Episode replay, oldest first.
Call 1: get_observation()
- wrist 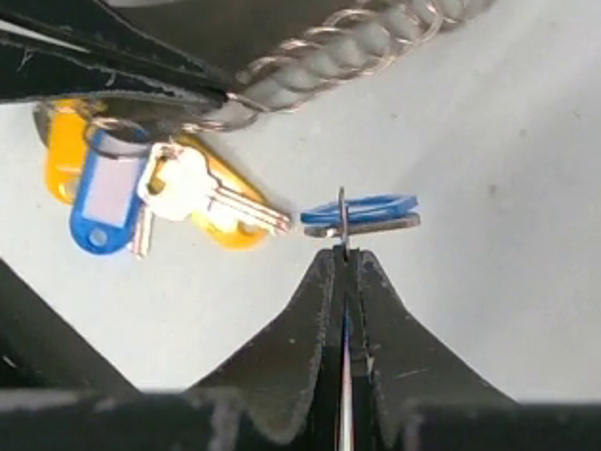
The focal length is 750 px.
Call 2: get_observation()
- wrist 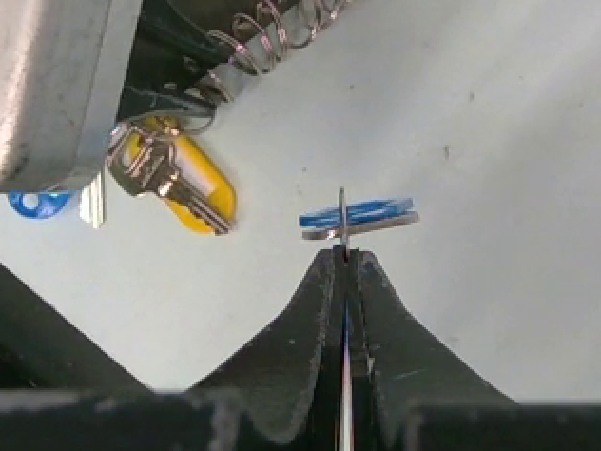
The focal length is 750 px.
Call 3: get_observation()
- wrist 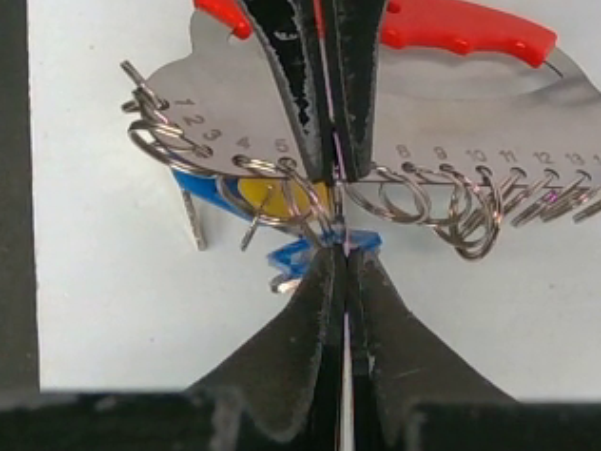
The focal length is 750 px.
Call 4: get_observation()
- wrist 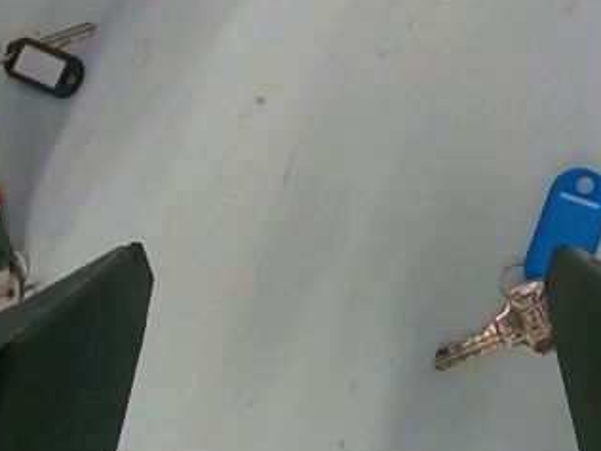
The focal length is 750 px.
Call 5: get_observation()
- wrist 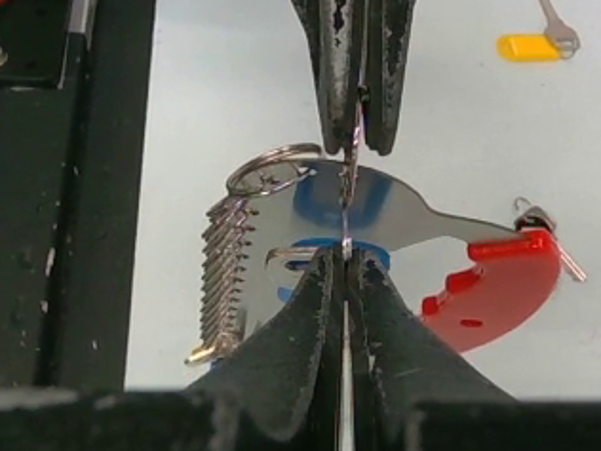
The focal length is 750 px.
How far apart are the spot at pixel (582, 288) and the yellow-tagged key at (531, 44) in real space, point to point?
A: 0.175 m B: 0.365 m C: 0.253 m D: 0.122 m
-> A
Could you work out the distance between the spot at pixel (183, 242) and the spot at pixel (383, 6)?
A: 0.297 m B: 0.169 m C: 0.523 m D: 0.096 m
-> A
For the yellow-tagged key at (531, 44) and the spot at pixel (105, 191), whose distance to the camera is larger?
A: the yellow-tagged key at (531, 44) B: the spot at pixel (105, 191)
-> A
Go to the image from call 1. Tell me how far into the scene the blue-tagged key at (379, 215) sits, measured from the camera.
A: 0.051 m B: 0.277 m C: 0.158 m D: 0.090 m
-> C
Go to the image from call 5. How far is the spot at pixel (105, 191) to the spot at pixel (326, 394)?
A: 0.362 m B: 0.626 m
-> A
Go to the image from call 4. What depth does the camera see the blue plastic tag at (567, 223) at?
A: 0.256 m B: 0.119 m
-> A
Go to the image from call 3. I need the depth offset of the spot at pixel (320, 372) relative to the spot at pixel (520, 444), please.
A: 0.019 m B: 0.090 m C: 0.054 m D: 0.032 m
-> C
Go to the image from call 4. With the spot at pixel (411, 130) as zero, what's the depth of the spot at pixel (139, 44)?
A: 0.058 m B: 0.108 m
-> A
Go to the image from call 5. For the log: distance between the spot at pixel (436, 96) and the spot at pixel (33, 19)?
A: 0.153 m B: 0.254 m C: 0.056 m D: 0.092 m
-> B
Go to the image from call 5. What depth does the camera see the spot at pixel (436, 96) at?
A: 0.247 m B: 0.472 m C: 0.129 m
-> B
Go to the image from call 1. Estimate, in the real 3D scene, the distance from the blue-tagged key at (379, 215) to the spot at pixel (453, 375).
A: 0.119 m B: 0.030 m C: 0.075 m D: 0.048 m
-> C
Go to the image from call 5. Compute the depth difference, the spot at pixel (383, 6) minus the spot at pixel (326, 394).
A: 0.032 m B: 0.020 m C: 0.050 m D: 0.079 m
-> C
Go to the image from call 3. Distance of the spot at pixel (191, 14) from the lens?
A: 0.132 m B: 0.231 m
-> B
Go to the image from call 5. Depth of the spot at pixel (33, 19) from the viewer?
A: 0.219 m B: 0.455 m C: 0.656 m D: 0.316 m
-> B
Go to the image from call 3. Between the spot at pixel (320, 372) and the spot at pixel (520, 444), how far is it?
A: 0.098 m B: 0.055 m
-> B
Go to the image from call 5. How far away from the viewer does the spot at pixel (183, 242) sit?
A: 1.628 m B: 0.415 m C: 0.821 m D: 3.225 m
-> B
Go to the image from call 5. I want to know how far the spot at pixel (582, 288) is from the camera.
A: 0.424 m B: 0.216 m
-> A
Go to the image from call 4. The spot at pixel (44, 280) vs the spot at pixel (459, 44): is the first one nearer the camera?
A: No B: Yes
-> A
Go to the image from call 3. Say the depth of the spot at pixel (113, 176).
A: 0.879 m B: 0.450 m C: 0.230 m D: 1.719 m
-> C
